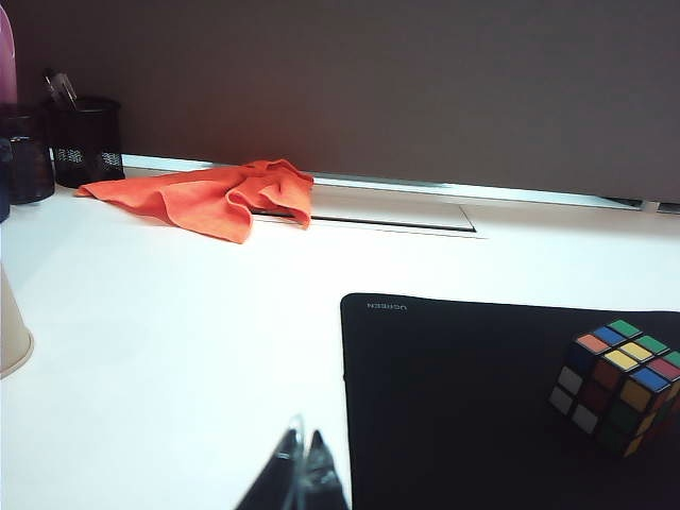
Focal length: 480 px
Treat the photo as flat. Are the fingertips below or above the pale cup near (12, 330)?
below
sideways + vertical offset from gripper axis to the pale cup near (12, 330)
left 0.210 m, down 0.114 m
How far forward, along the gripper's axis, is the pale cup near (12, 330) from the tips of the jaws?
0.183 m
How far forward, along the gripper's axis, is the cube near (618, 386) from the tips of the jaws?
0.157 m
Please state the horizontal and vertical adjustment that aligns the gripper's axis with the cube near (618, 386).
right 0.172 m, down 0.133 m
